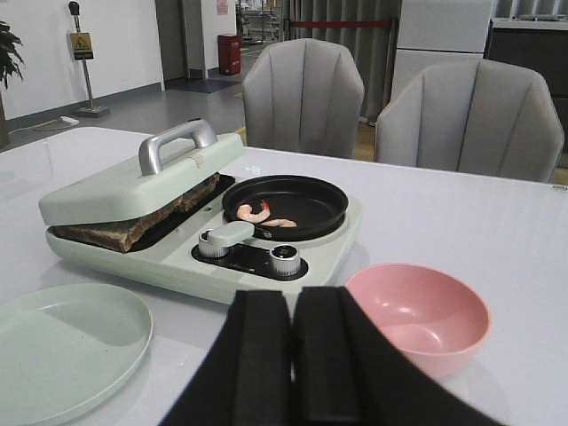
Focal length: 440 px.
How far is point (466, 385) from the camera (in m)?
0.396
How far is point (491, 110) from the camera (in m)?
1.220
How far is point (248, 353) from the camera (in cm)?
8.5
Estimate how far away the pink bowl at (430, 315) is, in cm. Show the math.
True span ~ 12.6 cm
Edge pixels: (380, 265), (472, 357)
Span in pixels = sqrt((472 - 380)**2 + (357 - 265)**2) = 130 px
Depth = focal length * true span / span in pixels = 440 * 12.6 / 130 = 42.6 cm
